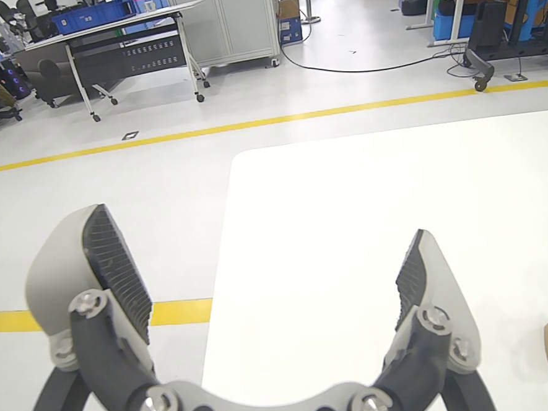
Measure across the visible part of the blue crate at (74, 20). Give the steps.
True size ~ 63.1 cm
Edge pixels: (56, 25), (135, 4)
Size in pixels = sqrt((135 - 56)**2 + (25 - 4)**2) = 82 px
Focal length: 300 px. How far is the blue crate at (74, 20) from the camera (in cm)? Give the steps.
Distance from the camera = focal length * true size / size in pixels = 300 * 63.1 / 82 = 230.9 cm
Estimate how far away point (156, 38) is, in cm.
245.6
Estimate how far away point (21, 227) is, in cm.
166.1
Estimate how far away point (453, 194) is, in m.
0.379
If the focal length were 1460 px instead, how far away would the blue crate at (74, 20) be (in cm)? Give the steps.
Distance from the camera = focal length * true size / size in pixels = 1460 * 63.1 / 82 = 1123.5 cm
